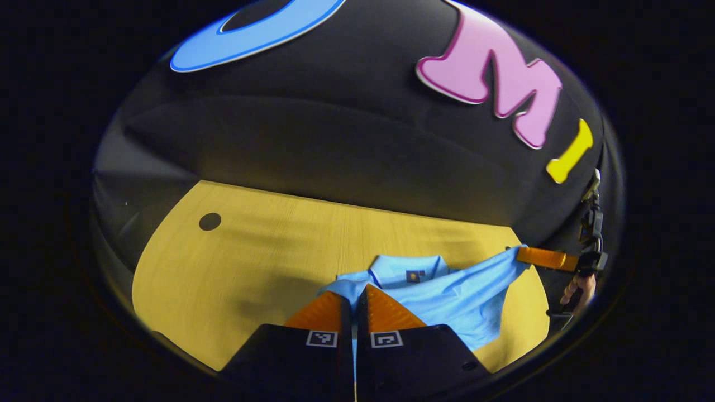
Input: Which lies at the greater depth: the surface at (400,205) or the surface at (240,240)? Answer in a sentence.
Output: Looking at the surface at (400,205) and the surface at (240,240), the one further back is the surface at (400,205).
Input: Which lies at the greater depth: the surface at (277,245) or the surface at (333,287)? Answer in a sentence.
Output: Looking at the surface at (277,245) and the surface at (333,287), the one further back is the surface at (277,245).
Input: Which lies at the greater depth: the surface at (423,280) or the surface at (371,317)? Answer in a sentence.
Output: Looking at the surface at (423,280) and the surface at (371,317), the one further back is the surface at (423,280).
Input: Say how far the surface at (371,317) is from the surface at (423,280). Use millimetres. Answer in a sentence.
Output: distance from the surface at (371,317) to the surface at (423,280) is roughly 264mm
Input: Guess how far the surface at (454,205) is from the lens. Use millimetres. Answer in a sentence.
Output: The estimated depth of the surface at (454,205) from the camera is 396mm.
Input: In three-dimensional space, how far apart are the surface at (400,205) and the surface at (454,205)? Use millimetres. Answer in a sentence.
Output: Between the surface at (400,205) and the surface at (454,205), the distance is 136mm.
